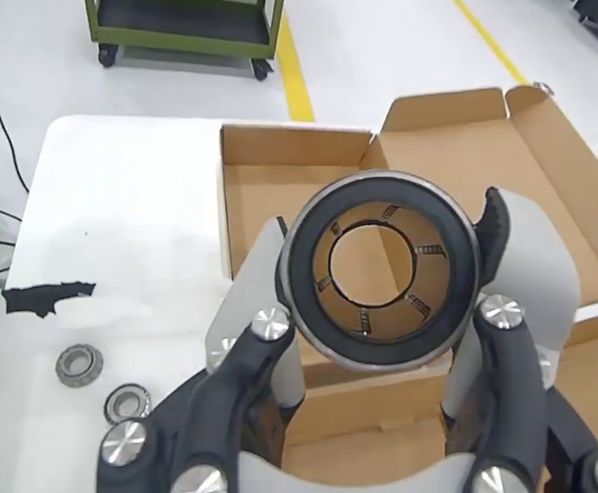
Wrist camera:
Query: Please determine whether the surface at x=441, y=75 is closer to the camera than the surface at x=8, y=334.
Result: No.
Query: checking depth order, the surface at x=190, y=80 or the surface at x=62, y=402 nearer the camera?
Result: The surface at x=62, y=402.
Query: Range to the surface at x=464, y=187?
Result: Approximately 49.0 cm.
Query: distance camera the surface at x=34, y=62
Result: Approximately 152.6 cm.
Query: Distance of the surface at x=527, y=175 from the lens?
Result: Approximately 48.7 cm.
Query: What's the 3D distance the surface at x=464, y=187 to the surface at x=62, y=402?
Result: Approximately 47.8 cm.
